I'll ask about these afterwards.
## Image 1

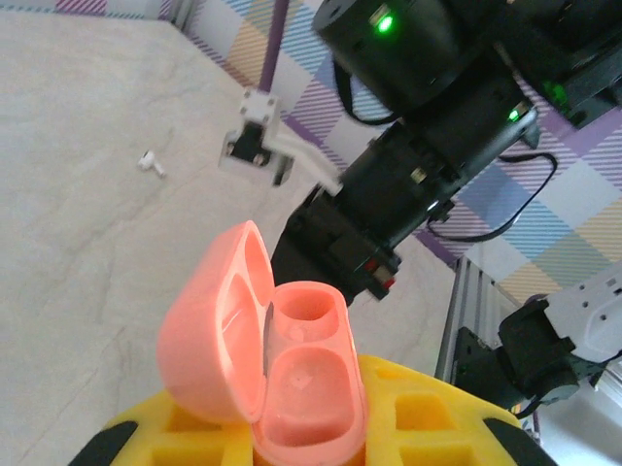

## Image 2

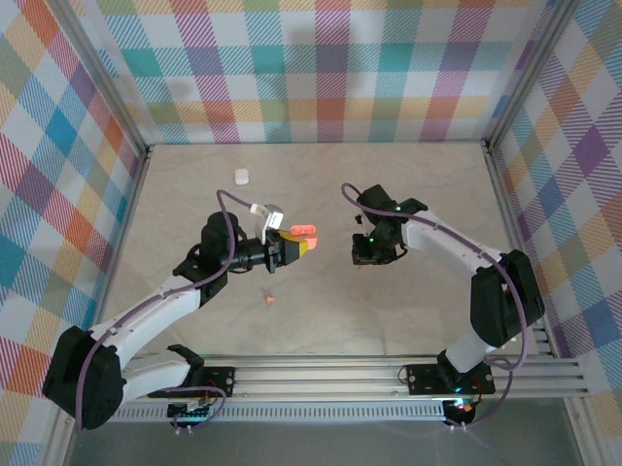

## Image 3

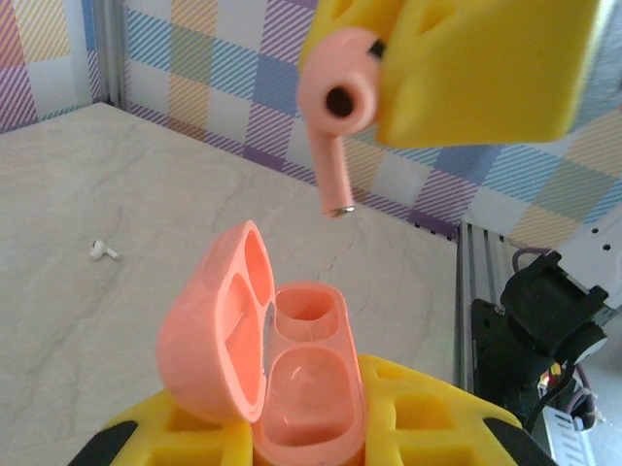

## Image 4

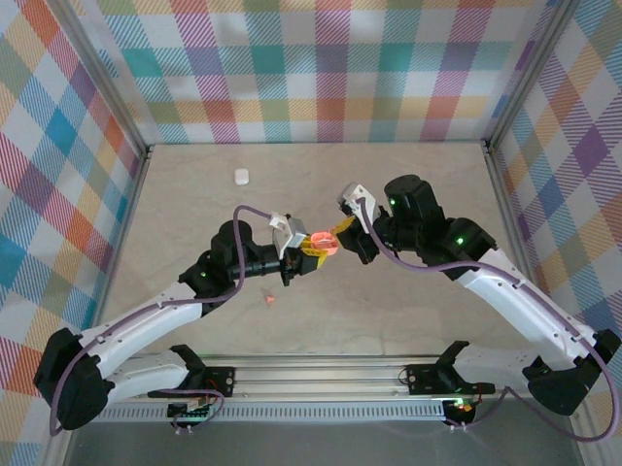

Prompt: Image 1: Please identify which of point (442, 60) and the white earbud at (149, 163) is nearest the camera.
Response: Point (442, 60)

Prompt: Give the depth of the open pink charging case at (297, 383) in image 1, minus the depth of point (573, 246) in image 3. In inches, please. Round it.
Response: -11 inches

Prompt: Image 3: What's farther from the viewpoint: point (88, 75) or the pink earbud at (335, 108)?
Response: Point (88, 75)

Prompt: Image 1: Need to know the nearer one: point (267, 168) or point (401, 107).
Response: Point (401, 107)

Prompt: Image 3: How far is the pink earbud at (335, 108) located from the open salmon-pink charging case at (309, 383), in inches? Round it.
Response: 2 inches

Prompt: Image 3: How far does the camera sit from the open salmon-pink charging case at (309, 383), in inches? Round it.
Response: 3 inches

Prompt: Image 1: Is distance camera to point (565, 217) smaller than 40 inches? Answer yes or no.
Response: Yes

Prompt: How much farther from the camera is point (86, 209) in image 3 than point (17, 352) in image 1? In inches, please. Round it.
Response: 9 inches

